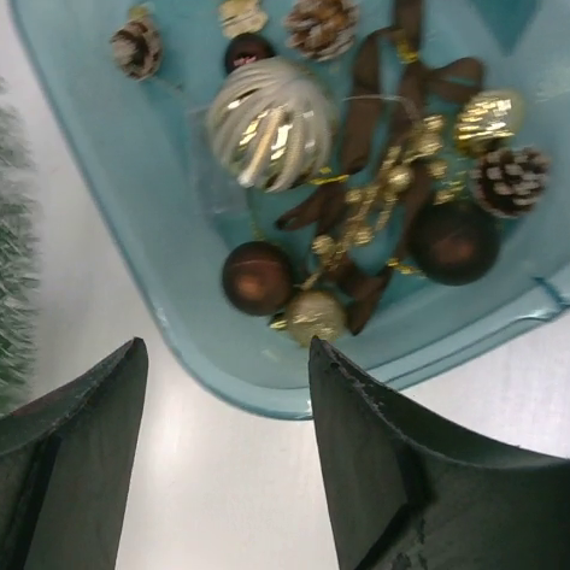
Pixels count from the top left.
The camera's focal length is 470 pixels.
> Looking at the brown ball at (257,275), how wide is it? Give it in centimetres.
4.4 cm wide.
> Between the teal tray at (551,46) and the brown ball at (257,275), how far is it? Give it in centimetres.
It comes to 18.6 cm.
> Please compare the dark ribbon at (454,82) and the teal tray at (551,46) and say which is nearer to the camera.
Should be the teal tray.
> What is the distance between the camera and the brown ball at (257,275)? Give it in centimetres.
28.6 cm, roughly.
